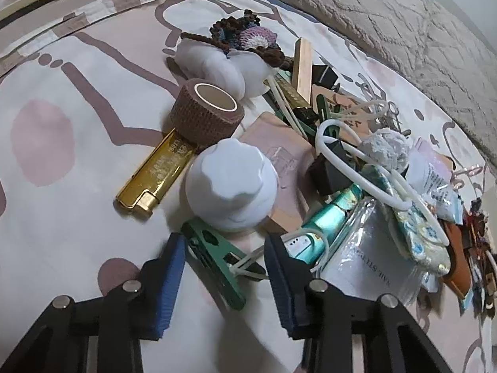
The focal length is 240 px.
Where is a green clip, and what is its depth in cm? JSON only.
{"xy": [215, 252], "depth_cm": 11.4}
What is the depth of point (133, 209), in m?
0.116
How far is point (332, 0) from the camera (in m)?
0.427
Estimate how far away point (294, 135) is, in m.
0.170
